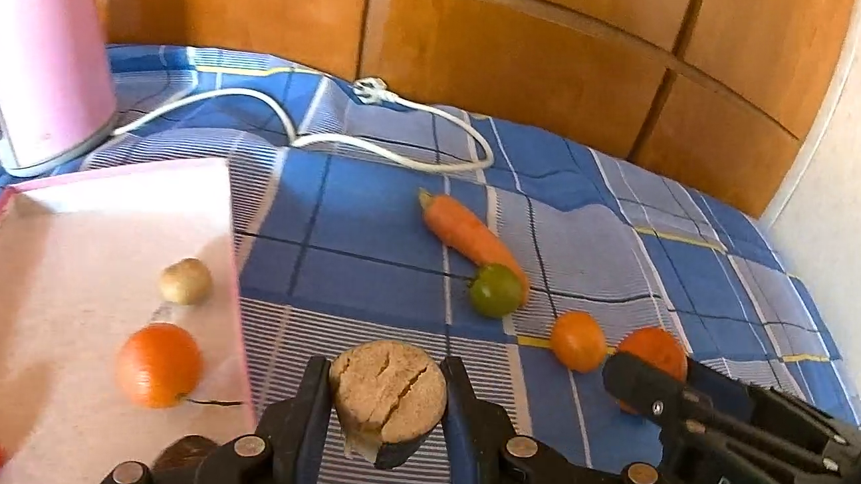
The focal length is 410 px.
Trading the positions of the small orange fruit at column 577, row 342 and the small potato at column 185, row 280, which of them, the small orange fruit at column 577, row 342 or the small potato at column 185, row 280, moves to the right? The small potato
Which side of the small potato at column 185, row 280 would I tap, left or right as seen in the image, to move it farther from the green tomato at column 494, row 290? Right
From the camera's view, which side of the green tomato at column 494, row 290 should I push, left or right, to slide it away from the large orange at column 657, row 348? Right
Would swinging the camera left bring the large orange at column 657, row 348 closer to the middle of the image? No
